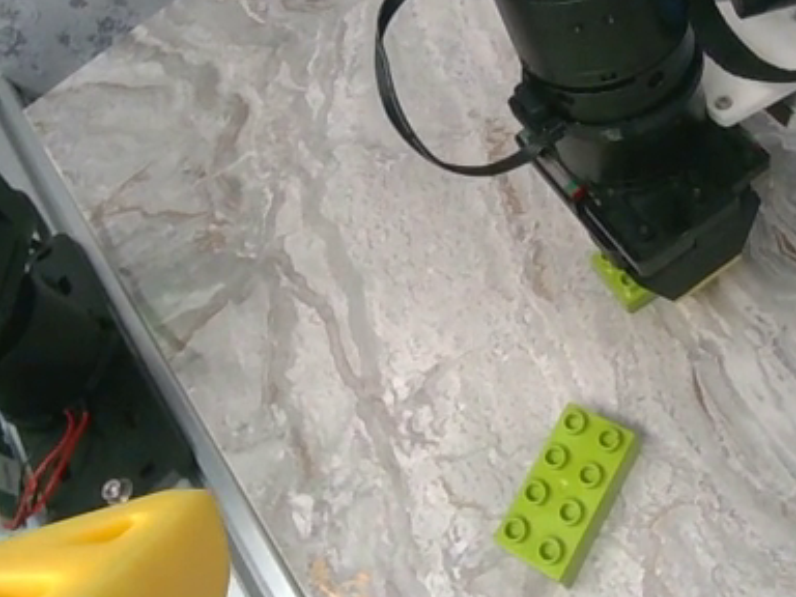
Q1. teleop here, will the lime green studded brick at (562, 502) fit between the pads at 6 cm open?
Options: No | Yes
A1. Yes

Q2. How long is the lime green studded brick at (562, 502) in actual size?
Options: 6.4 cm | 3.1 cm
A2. 6.4 cm

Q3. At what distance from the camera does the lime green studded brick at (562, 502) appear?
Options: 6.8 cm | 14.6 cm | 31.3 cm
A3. 31.3 cm

